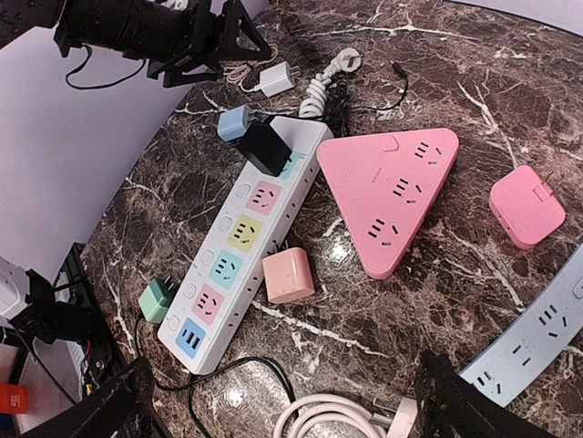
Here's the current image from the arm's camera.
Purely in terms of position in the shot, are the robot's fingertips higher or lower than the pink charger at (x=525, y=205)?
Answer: lower
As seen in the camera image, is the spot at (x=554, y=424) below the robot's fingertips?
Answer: yes
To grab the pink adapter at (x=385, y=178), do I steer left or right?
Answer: right
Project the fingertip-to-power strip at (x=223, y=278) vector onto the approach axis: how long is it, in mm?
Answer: roughly 191 millimetres
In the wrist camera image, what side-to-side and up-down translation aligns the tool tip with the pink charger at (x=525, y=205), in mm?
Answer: right by 204 millimetres, up by 8 millimetres
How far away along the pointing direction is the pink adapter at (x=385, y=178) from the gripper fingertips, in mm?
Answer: roughly 188 millimetres
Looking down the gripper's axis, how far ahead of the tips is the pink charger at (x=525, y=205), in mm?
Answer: roughly 132 millimetres
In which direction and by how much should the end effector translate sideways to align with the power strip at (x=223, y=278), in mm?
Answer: left by 62 millimetres
